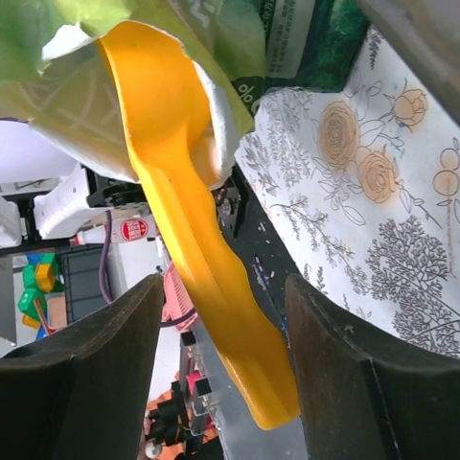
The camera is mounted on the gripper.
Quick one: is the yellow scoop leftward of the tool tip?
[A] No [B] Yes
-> [B] Yes
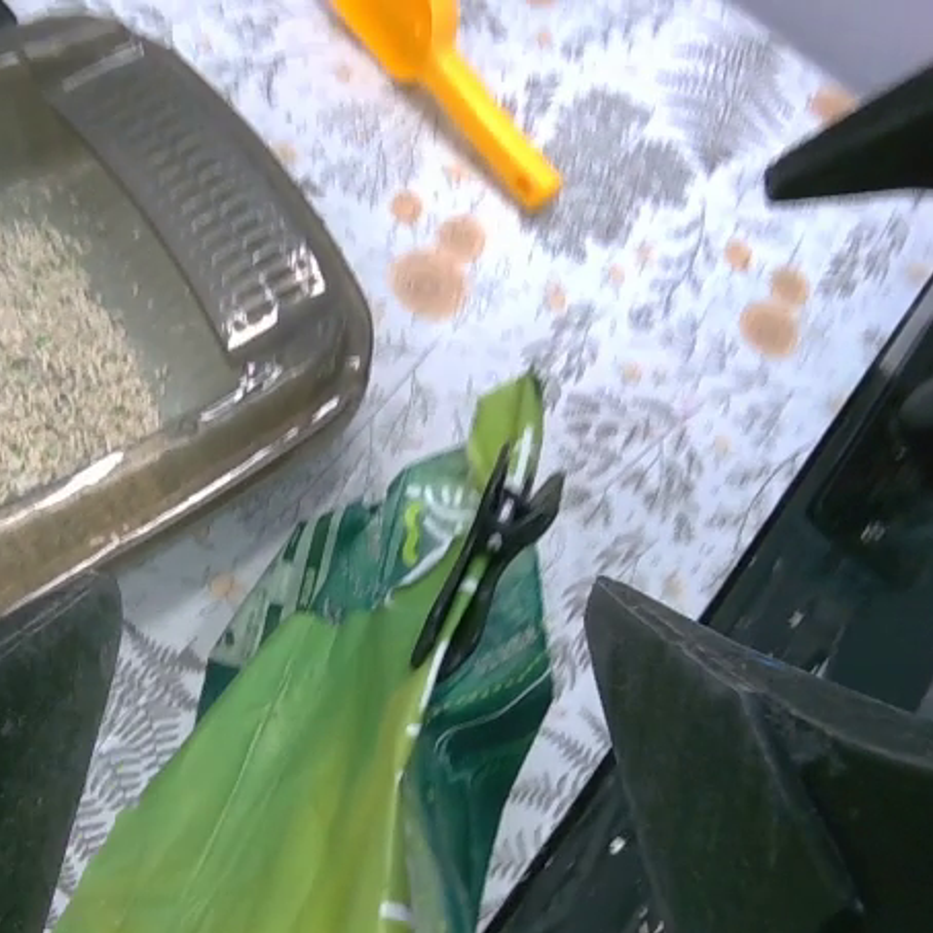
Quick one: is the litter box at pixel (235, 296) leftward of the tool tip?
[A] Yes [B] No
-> [A] Yes
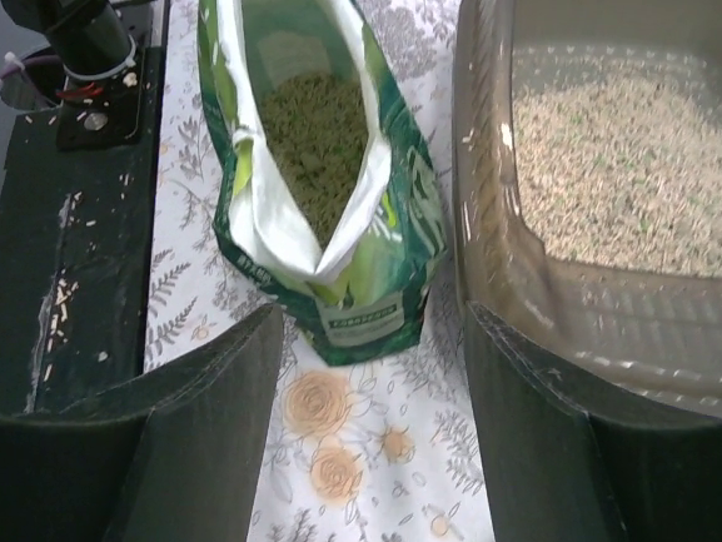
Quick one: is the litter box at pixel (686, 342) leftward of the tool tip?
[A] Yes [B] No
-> [B] No
